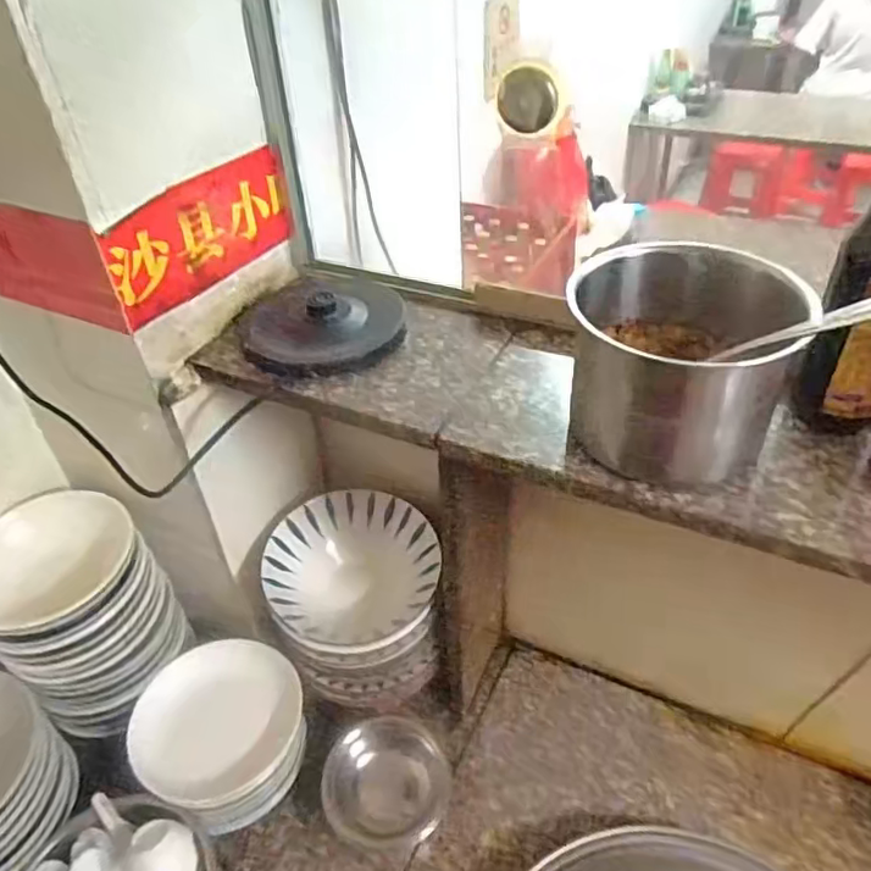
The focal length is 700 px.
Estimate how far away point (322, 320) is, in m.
0.64
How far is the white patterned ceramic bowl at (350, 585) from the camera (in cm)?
77.5
